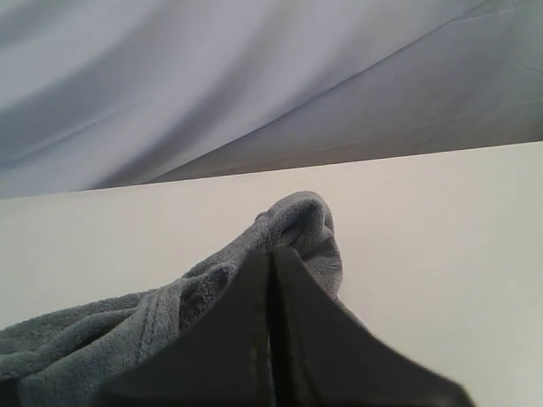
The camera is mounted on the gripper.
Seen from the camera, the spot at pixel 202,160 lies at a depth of 1142 millimeters.
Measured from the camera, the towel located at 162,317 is 283 millimeters away.
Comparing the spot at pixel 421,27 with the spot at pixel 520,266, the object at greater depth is the spot at pixel 421,27.
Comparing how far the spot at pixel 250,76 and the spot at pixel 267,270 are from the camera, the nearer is the spot at pixel 267,270.
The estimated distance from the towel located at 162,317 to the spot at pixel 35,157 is 1011 millimeters.
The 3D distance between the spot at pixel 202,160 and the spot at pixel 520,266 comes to 845 millimeters.
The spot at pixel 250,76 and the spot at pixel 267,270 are 980 millimeters apart.
